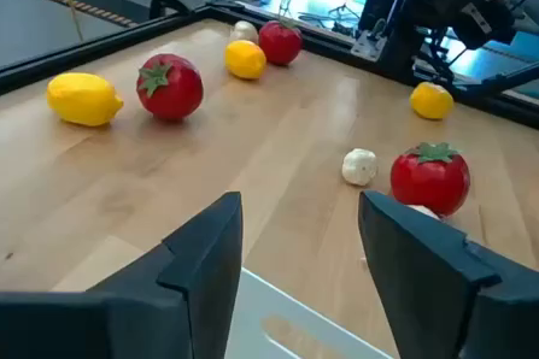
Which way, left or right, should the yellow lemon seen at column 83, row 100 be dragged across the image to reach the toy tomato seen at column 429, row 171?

Right.

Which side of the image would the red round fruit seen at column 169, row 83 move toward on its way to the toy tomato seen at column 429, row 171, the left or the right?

Right.

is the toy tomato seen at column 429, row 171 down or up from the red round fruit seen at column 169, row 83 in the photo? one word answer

Down.

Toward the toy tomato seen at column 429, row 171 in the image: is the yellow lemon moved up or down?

Down.

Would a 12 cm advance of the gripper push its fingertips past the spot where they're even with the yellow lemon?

No.

